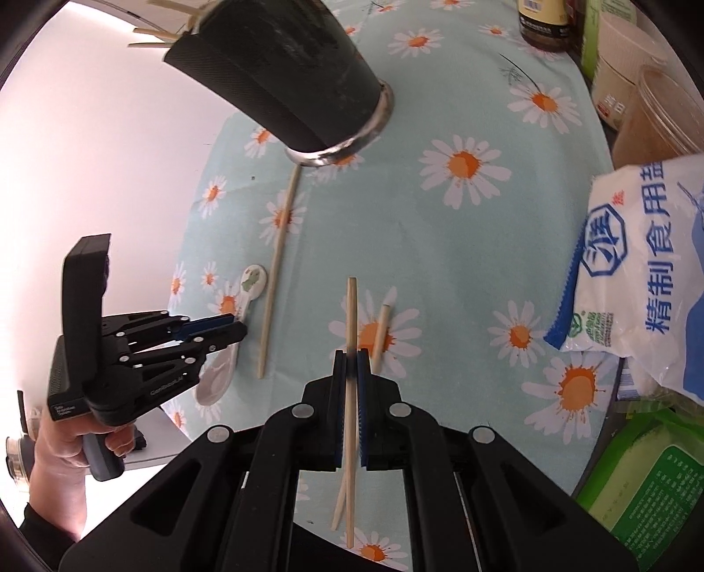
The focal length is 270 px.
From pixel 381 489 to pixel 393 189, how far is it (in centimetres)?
21.6

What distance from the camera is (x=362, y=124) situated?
190 millimetres

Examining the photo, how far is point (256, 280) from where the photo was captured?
0.230 m

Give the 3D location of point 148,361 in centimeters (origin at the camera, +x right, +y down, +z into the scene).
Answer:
(-13.9, 4.8, 14.4)

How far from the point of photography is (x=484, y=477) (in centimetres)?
5.0

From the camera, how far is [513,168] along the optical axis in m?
0.142

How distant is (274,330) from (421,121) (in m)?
0.210

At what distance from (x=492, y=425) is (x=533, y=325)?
6.4 centimetres

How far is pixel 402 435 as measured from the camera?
0.072 meters

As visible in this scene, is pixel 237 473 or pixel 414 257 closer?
pixel 237 473

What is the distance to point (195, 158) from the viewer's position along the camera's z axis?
1.217 metres

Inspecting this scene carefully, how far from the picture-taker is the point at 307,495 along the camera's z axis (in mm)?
180

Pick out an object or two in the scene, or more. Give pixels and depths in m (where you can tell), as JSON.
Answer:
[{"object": "spoon", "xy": [247, 292], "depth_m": 0.234}, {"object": "white salt bag", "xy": [642, 268]}, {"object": "cup", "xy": [281, 74], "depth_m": 0.125}, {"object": "green packet", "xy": [647, 484]}, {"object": "sauce bottle", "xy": [543, 22]}, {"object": "wooden chopstick", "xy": [350, 308]}]

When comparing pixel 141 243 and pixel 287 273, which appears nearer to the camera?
pixel 287 273

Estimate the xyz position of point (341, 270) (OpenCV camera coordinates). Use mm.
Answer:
(-6, -15, 194)

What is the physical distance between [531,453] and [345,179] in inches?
9.34

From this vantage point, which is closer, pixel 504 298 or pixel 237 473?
pixel 237 473

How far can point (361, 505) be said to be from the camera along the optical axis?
0.517 feet
